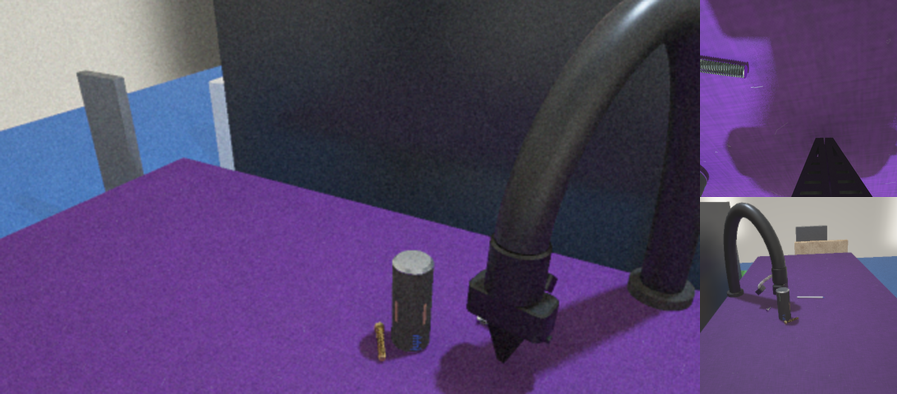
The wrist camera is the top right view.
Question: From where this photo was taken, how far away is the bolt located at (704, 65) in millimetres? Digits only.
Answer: 71

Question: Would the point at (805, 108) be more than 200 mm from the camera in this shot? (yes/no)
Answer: No.

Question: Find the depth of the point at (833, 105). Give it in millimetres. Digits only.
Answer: 93

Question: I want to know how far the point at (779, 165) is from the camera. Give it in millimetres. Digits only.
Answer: 132

